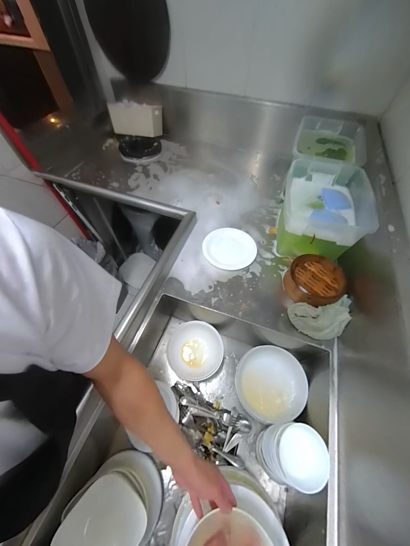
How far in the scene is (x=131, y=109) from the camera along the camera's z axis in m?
1.10

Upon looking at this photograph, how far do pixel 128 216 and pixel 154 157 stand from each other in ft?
1.28

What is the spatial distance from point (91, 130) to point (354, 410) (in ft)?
5.08

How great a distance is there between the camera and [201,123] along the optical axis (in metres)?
1.15

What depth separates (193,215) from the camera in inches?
29.70

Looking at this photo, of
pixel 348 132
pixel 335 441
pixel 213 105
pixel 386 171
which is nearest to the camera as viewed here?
pixel 335 441

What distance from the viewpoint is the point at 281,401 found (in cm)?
61.5

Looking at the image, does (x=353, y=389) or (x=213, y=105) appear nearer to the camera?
(x=353, y=389)

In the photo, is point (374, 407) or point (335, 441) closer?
point (335, 441)

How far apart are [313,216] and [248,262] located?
24.7cm

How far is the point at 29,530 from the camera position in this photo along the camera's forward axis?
369mm

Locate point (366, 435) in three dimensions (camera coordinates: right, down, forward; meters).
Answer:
(0.405, 0.408, 0.498)

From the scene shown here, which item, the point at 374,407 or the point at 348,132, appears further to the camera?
the point at 348,132

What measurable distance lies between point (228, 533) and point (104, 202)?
1349 mm

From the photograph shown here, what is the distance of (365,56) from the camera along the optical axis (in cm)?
79.9

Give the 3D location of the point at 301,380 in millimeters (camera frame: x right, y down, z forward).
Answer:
(295, 328, 605)

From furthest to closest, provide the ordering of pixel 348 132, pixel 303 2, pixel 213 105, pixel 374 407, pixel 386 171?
1. pixel 213 105
2. pixel 348 132
3. pixel 303 2
4. pixel 386 171
5. pixel 374 407

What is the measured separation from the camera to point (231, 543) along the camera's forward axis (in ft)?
1.24

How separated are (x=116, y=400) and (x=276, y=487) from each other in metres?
0.54

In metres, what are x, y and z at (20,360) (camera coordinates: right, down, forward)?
(-0.168, 0.080, 0.181)

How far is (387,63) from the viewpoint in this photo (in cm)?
78.9

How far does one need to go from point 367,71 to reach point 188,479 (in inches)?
60.06

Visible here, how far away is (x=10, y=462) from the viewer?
20.4 cm
